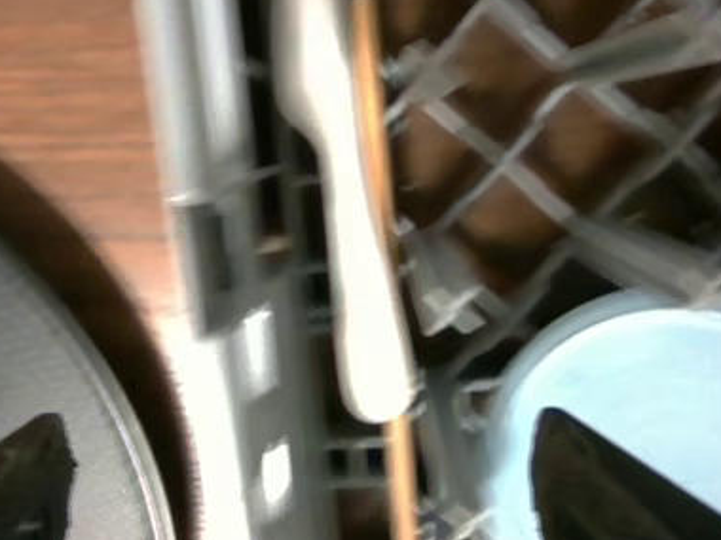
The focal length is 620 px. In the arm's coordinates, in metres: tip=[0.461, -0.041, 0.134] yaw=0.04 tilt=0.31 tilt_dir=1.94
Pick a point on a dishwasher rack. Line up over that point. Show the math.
Dishwasher rack: at (697, 48)
Spot straight below the gripper: (337, 298)
Offset right in the picture: about 0.077 m
Offset up in the picture: about 0.069 m
Picture right, in the arm's axes = (cos(yaw), sin(yaw)) = (cos(0.04), sin(0.04)) = (0.999, 0.040)
Picture up, in the arm's axes = (-sin(yaw), cos(yaw)) = (-0.040, 0.999)
Move = offset right * picture right + offset up * picture up = 0.077 * (0.999, 0.040) + 0.069 * (-0.040, 0.999) = (0.074, 0.072) m
Target = tip + move = (0.461, -0.041) + (0.074, 0.072) = (0.535, 0.031) m
Distance to move = sqrt(0.074^2 + 0.072^2) = 0.103 m
Lined up to begin with (within 0.02 m)? 0.103 >= 0.02, so no
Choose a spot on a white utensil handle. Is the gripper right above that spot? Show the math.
White utensil handle: at (369, 328)
Spot straight below the gripper: (337, 298)
Offset right in the picture: about 0.011 m
Offset up in the picture: about -0.010 m
Picture right, in the arm's axes = (cos(yaw), sin(yaw)) = (cos(0.04), sin(0.04)) = (0.999, 0.040)
Picture up, in the arm's axes = (-sin(yaw), cos(yaw)) = (-0.040, 0.999)
Move = offset right * picture right + offset up * picture up = 0.011 * (0.999, 0.040) + (-0.010) * (-0.040, 0.999) = (0.011, -0.010) m
Target = tip + move = (0.461, -0.041) + (0.011, -0.010) = (0.472, -0.051) m
Distance to move = sqrt(0.011^2 + (-0.010)^2) = 0.015 m
Lined up (within 0.02 m)? 0.015 < 0.02, so yes
